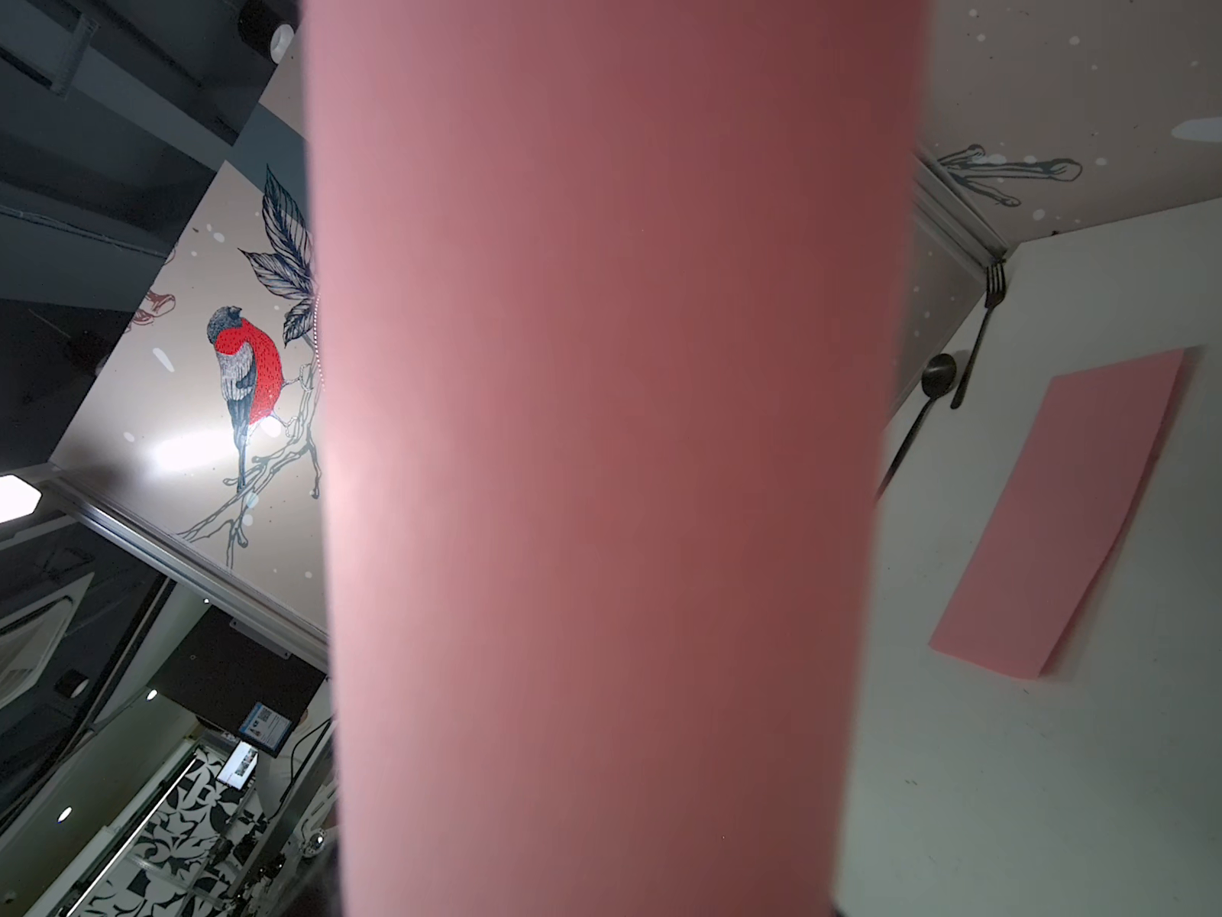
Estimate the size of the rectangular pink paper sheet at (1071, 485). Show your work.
True size ≈ 30.2 cm
Edge pixels: (986, 668), (1130, 360)
Apparent size = sqrt((1130 - 986)^2 + (668 - 360)^2) = 340 px
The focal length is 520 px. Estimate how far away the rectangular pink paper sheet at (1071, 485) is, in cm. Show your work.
Distance from the camera = focal length * true size / apparent size = 520 * 30.2 / 340 = 46.2 cm
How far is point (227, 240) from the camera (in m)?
0.705
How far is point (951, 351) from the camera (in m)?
0.689
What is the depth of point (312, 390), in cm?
74.3
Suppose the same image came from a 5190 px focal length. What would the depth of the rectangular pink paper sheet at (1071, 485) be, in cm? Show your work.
Distance from the camera = focal length * true size / apparent size = 5190 * 30.2 / 340 = 461.0 cm
